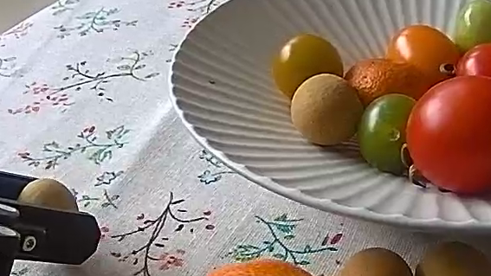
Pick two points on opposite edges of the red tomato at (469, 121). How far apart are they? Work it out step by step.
True size ≈ 3.6 cm
Edges: (469, 76), (469, 194)
Size in the image = 194 - 76 = 118 px
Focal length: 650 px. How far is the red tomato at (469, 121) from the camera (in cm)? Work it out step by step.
Distance from the camera = focal length * true size / size in the image = 650 * 3.6 / 118 = 19.8 cm
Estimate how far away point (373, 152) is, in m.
0.221
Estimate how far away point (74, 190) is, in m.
0.266
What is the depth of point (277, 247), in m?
0.230
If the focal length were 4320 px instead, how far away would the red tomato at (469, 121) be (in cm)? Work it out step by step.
Distance from the camera = focal length * true size / size in the image = 4320 * 3.6 / 118 = 131.8 cm
